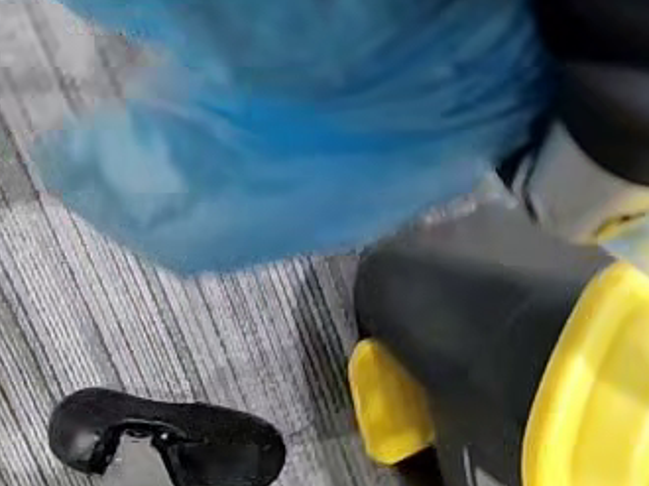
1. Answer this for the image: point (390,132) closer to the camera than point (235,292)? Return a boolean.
true
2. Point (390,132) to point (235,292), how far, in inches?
20.7 inches
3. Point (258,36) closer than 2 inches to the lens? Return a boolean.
false
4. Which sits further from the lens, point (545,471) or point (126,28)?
point (545,471)
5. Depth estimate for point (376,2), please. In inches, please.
3.1 inches
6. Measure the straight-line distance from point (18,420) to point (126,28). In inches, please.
23.0 inches
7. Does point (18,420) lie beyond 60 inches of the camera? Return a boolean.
false
